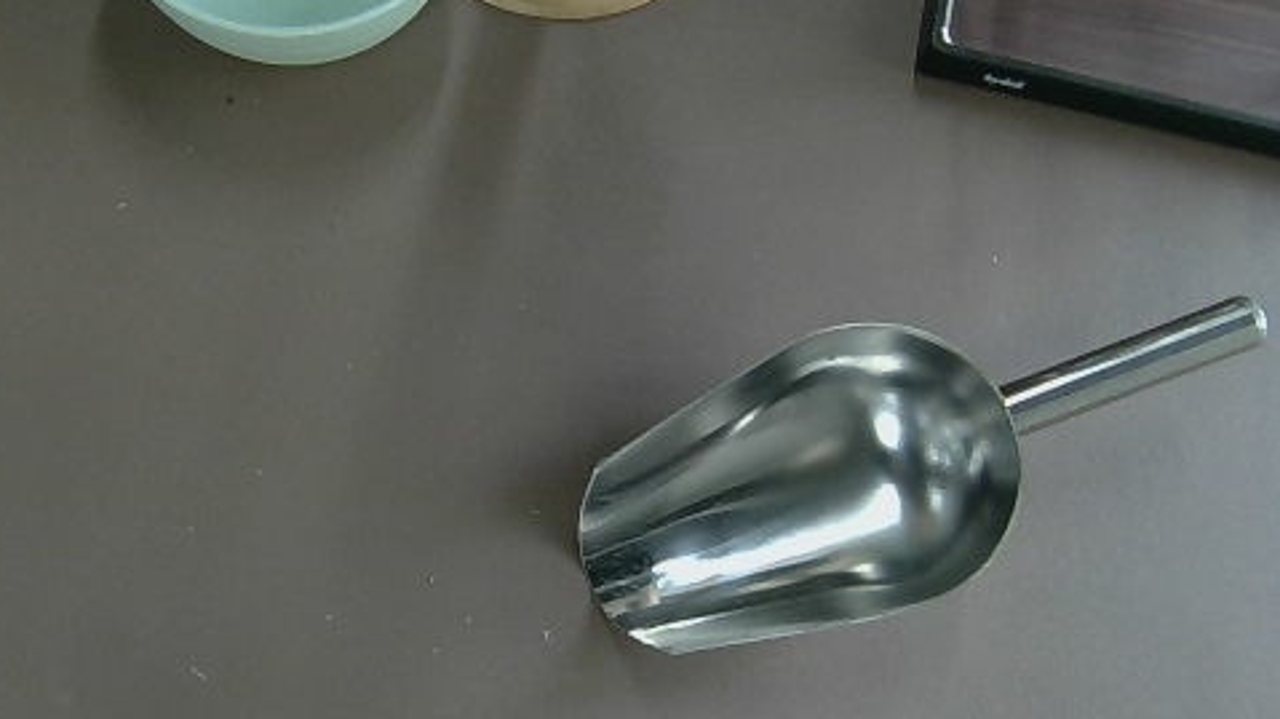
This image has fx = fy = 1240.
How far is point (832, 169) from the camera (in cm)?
48.6
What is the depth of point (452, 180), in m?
0.47
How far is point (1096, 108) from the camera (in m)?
0.50
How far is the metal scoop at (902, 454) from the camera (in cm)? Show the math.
True size ~ 24.6 cm
Edges: (590, 576), (1262, 314)
Apparent size = sqrt((1262 - 590)**2 + (576 - 314)**2) = 721 px
Depth = focal length * true size / apparent size = 1240 * 24.6 / 721 = 42.3 cm
